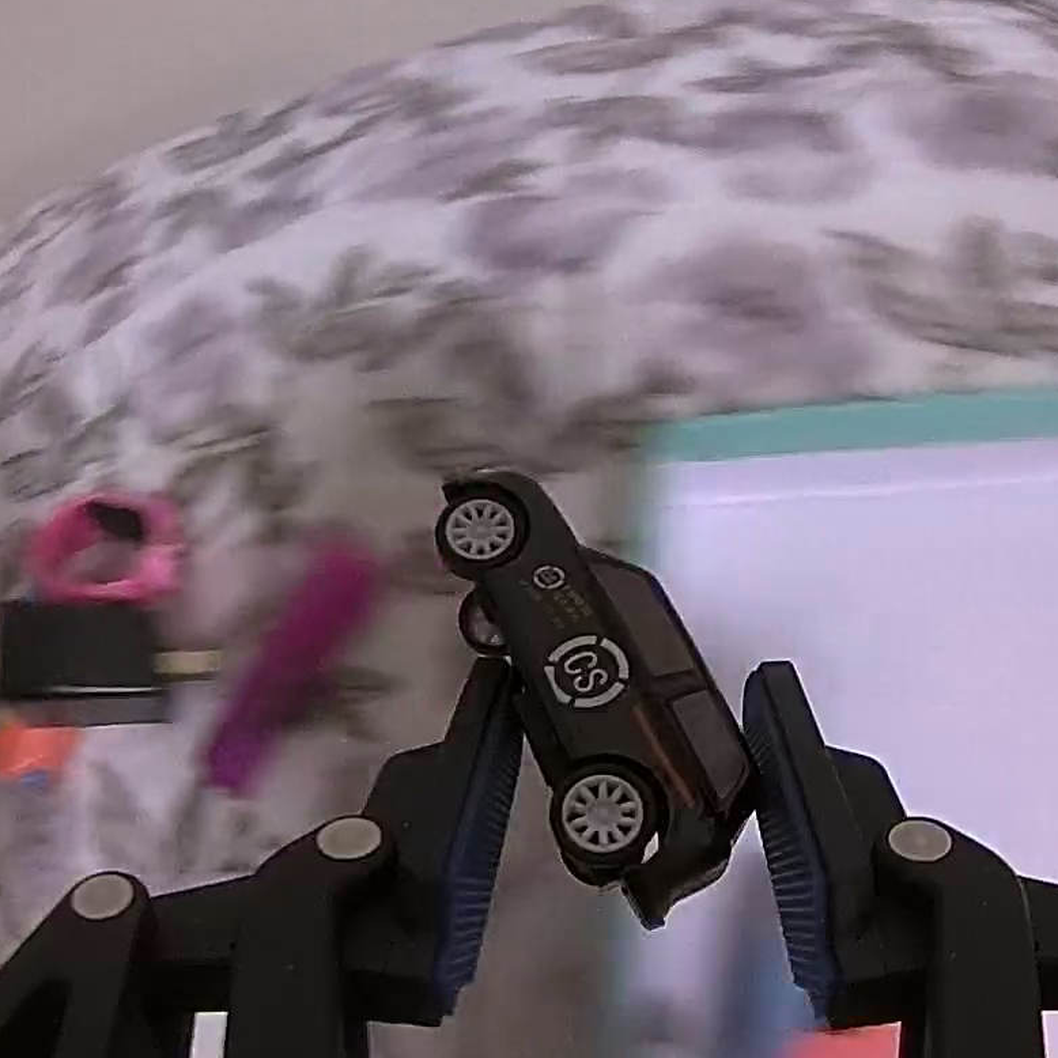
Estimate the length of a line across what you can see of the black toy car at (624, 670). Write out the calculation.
Actual size ≈ 2.5 cm
Endpoints: (522, 717), (691, 641)
Apparent size = √((691 - 522)² + (717 - 641)²) = 185 px
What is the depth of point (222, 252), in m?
0.327
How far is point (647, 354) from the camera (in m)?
0.238
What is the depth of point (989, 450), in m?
0.183
